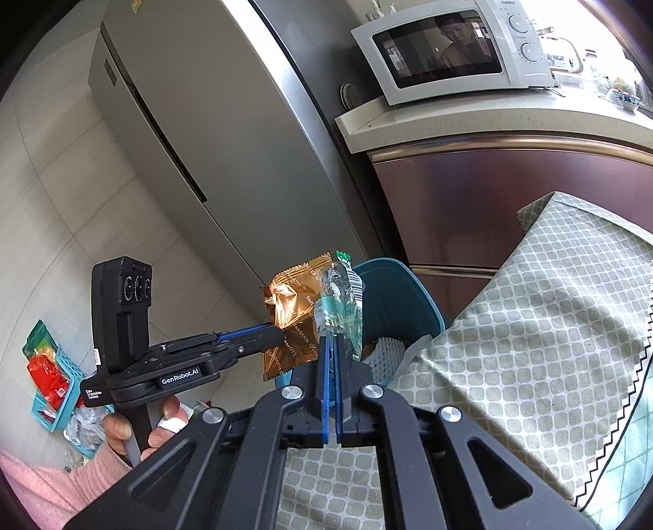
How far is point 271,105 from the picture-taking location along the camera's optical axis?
1.222 feet

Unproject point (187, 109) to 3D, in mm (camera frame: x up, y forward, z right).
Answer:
(435, 441, -353)

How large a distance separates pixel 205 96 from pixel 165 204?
69.3 centimetres

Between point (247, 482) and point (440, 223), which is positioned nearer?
point (247, 482)

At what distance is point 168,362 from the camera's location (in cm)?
13.6

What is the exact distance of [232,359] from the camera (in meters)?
0.173

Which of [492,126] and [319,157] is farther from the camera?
[319,157]

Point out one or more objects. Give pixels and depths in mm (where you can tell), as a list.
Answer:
- bin [392, 294]: 368 mm
- gold wrapper [290, 302]: 215 mm
- microwave [449, 49]
- green patterned cloth [531, 326]: 137 mm
- grey fridge [196, 135]: 502 mm

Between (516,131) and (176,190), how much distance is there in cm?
102.1

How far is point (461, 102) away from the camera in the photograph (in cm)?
35.9

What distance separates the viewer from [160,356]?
0.153 meters

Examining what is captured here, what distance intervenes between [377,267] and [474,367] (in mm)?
229

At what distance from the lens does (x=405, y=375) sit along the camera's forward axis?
0.543 feet

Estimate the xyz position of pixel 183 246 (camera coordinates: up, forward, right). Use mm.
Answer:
(176, 1077, -707)

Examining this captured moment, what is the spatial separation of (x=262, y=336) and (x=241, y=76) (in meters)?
0.471

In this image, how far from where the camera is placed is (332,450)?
5.79 inches

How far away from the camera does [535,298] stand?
0.483ft

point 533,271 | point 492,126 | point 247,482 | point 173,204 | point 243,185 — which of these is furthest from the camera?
point 173,204
